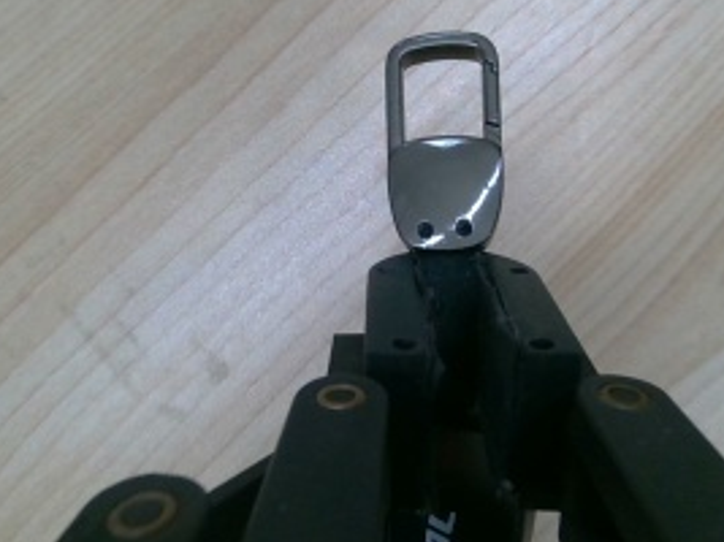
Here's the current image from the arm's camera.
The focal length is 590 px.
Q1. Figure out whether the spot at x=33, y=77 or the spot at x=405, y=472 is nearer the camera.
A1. spot at x=405, y=472

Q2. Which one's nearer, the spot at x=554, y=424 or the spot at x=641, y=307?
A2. spot at x=554, y=424

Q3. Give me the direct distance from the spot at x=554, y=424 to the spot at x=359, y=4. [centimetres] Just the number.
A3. 12.0

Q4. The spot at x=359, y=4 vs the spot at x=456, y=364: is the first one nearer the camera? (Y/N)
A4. N

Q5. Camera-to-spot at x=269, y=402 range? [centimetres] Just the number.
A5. 15.4

